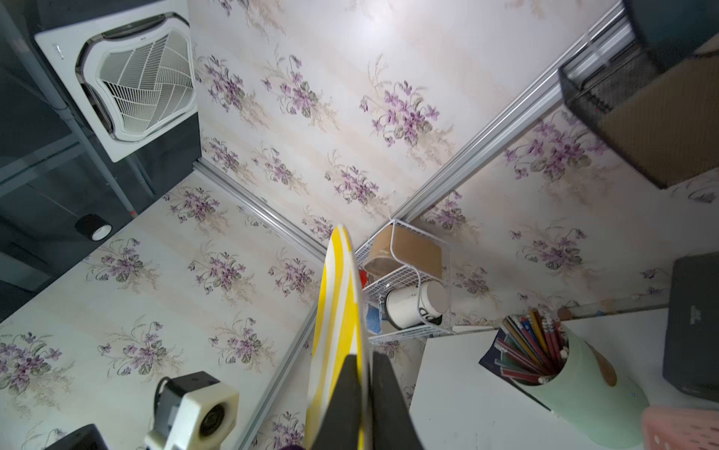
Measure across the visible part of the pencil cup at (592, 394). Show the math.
True span ≈ 9.5 cm
Opposite edges: (570, 423), (613, 367)
Apparent span = √((613 - 570)² + (423 - 367)²) = 71 px
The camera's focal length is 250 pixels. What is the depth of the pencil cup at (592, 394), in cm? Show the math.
Depth = focal length × true span / apparent span = 250 × 9.5 / 71 = 33.5 cm
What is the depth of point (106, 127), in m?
1.59
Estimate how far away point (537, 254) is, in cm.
50.8
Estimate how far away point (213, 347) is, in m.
0.65
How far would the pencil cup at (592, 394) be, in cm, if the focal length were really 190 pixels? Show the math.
Depth = focal length × true span / apparent span = 190 × 9.5 / 71 = 25.4 cm
